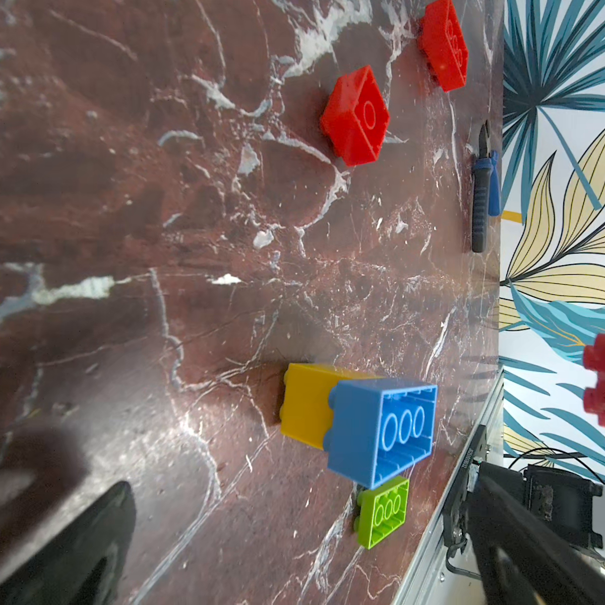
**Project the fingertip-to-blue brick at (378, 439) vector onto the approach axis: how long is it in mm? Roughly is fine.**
24 mm

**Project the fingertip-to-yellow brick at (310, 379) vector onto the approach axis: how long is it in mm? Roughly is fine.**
62 mm

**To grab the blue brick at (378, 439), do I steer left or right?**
right

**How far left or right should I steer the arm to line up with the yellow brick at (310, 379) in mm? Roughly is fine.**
right by 4 mm

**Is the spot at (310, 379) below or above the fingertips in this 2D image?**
above

